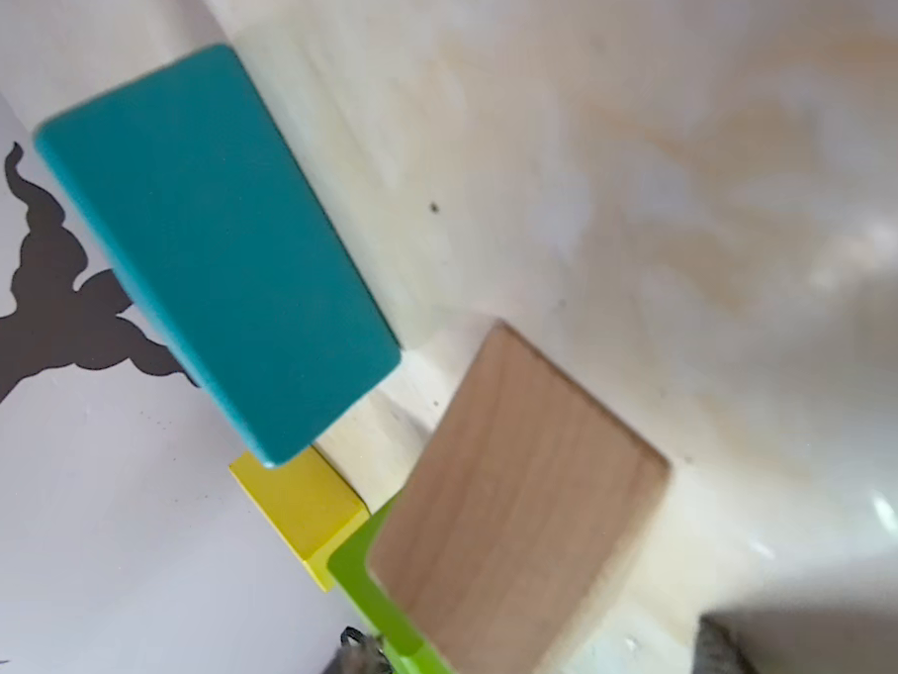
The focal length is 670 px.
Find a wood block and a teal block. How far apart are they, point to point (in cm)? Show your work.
Wood block: pixel (534, 489), depth ≈ 8.5 cm
Teal block: pixel (178, 171), depth ≈ 9.7 cm
Offset in the image plane ≈ 6.6 cm
Depth offset = 9.7 - 8.5 = 1.2 cm
Total distance = sqrt(offset in the image plane^2 + depth offset^2) = sqrt(6.6^2 + 1.2^2) = 6.7 cm
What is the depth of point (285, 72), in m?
0.093
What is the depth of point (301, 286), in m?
0.109
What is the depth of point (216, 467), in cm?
63.6
